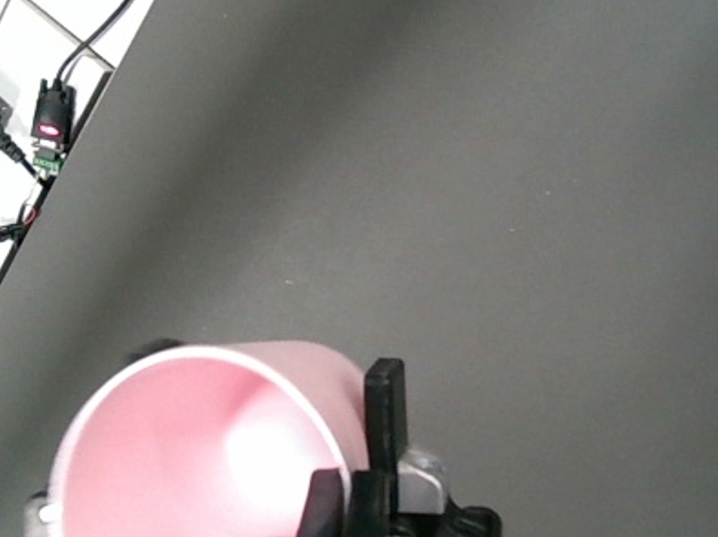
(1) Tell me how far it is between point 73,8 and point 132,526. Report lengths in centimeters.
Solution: 59.0 cm
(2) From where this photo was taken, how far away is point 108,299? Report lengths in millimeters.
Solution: 711 mm
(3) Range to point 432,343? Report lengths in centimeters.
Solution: 62.7 cm
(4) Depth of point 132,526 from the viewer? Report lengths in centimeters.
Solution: 18.9 cm
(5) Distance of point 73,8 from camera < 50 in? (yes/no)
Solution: yes
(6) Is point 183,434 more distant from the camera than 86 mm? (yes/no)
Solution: yes
